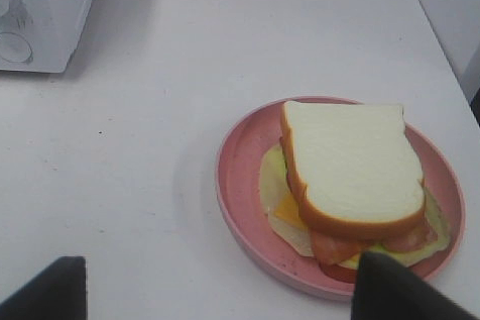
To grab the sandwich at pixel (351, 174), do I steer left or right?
right

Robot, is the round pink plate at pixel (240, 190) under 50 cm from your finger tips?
yes

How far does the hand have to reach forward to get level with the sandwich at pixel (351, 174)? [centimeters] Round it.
around 26 cm

